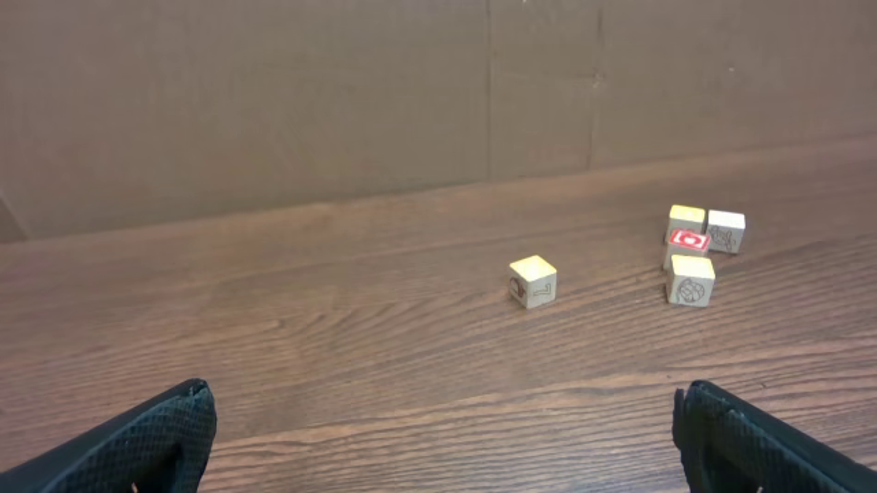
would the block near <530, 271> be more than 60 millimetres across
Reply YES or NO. NO
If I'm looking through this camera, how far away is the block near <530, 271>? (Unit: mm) roughly 377 millimetres
